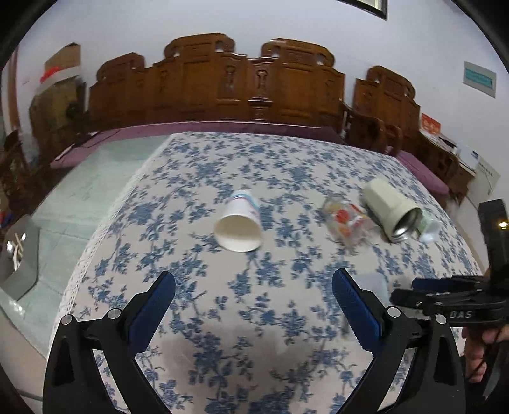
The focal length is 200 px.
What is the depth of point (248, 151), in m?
0.56
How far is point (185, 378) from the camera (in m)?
0.15
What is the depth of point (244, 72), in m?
1.06
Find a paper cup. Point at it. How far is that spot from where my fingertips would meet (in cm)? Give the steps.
Where the fingertips would meet: at (253, 267), depth ~ 13.1 cm
Paper cup: at (237, 230), depth ~ 27.5 cm
Ahead = object depth - fingertip depth = 27.5 - 13.1 = 14.4 cm
Right of the fingertips ~ -2.3 cm
Down from the fingertips ~ -1.5 cm
Straight-line distance = sqrt(ahead**2 + right**2 + down**2) = sqrt(14.4**2 + (-2.3)**2 + (-1.5)**2) = 14.7 cm
